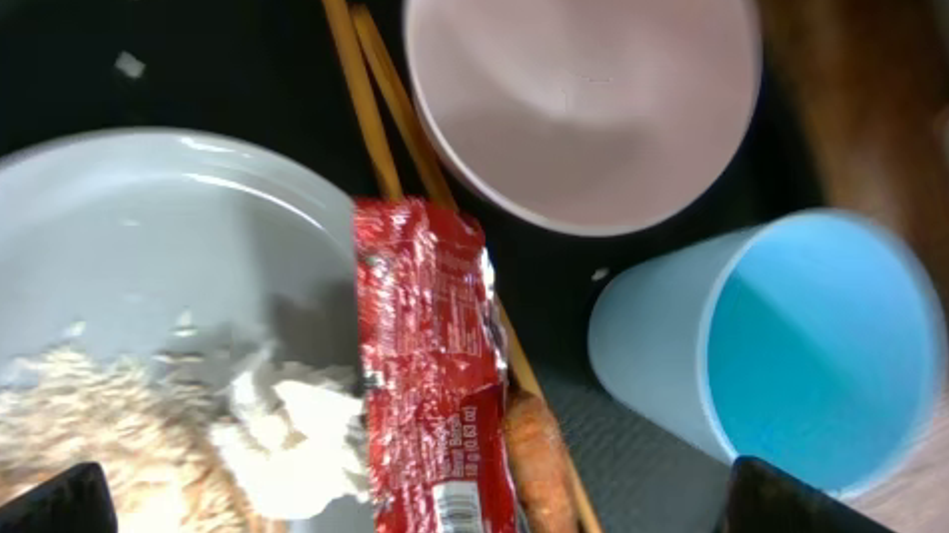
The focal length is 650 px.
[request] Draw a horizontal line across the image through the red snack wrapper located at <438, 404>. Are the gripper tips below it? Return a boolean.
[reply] true
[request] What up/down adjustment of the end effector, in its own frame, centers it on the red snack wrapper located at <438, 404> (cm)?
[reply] down: 5.0 cm
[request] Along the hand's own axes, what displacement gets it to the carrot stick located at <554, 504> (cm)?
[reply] right: 4.5 cm, down: 9.7 cm, forward: 9.2 cm
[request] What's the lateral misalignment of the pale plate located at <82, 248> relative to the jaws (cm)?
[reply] left: 10.9 cm
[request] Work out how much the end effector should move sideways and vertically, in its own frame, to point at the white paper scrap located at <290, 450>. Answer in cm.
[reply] left: 4.2 cm, down: 7.2 cm
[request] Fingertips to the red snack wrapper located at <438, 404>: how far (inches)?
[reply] 3.9 in
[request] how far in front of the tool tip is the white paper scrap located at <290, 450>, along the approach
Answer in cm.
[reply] 9.0 cm
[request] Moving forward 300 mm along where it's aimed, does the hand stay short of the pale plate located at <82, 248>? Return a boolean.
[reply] false
